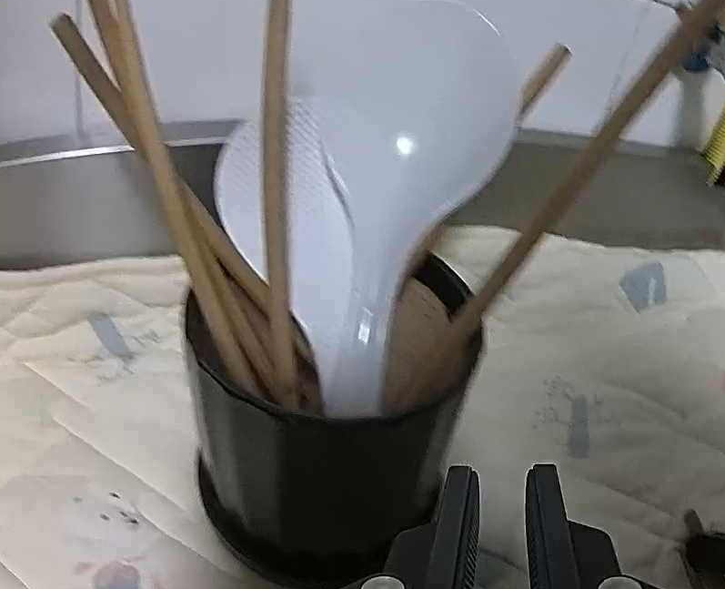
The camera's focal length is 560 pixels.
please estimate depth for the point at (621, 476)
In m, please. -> About 0.269 m.
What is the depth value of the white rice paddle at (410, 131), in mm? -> About 196 mm.
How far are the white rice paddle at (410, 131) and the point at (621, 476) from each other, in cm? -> About 21.2 cm.
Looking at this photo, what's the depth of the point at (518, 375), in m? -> About 0.320 m.
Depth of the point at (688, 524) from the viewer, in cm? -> About 24.4 cm.
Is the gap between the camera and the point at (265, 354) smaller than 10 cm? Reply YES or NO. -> NO.
